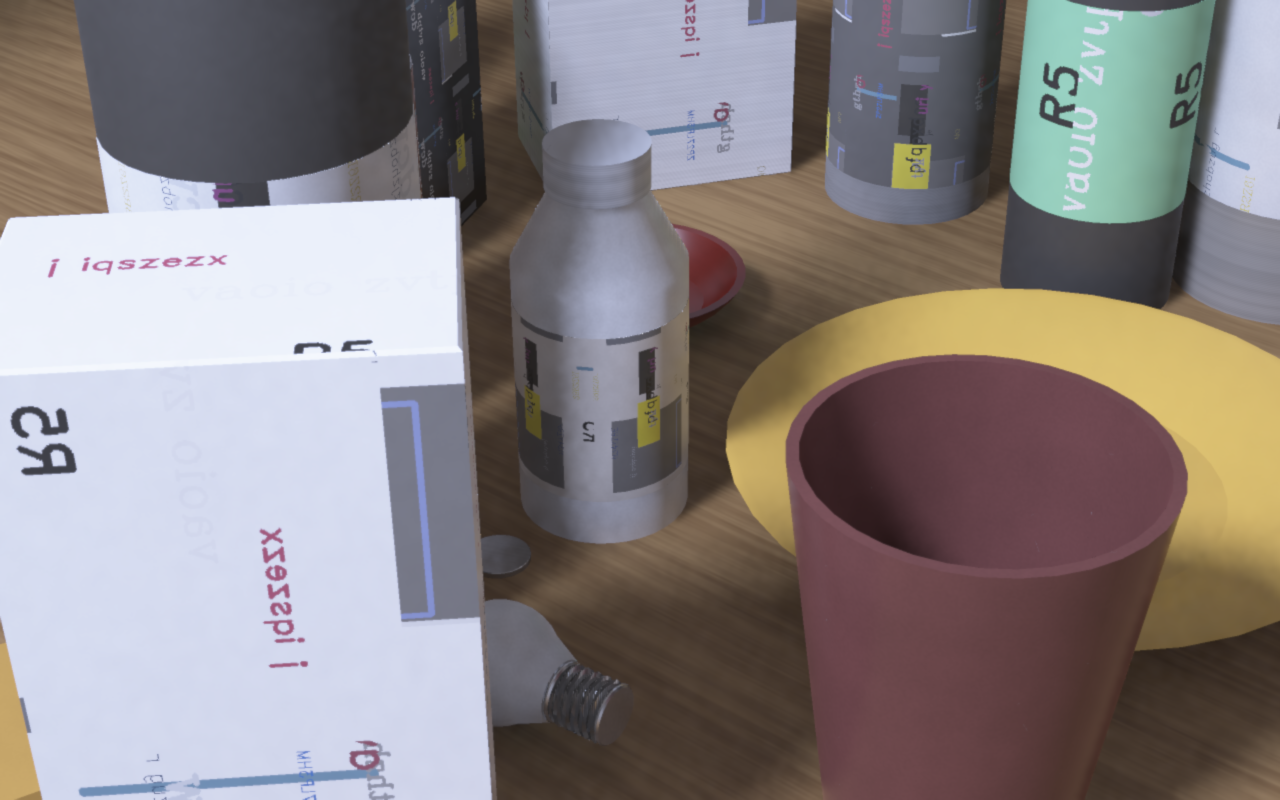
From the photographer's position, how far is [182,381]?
351 mm

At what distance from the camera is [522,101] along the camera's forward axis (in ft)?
2.63

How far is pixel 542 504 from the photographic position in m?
0.58

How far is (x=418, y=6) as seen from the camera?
0.68 m

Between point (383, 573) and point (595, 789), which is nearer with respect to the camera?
point (383, 573)

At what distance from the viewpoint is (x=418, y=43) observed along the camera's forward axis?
0.69m

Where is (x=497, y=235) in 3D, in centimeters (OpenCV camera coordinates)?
(-5.4, -6.2, 74.9)

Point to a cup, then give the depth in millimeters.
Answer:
(961,638), 409 millimeters

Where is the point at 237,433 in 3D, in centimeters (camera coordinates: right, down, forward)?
(-7.3, 0.6, 35.8)

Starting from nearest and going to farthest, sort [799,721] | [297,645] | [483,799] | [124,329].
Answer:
[124,329] < [297,645] < [483,799] < [799,721]

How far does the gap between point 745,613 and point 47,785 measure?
8.54 inches

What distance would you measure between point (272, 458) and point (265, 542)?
1.9 centimetres

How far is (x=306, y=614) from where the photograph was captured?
381 millimetres

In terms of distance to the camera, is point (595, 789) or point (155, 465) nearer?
point (155, 465)

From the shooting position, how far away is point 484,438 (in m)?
0.63

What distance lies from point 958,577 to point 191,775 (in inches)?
6.29

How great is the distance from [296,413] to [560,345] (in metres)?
0.20

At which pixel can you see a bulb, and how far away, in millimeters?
(548, 678), 497 millimeters

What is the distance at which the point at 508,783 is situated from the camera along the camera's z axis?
499 millimetres
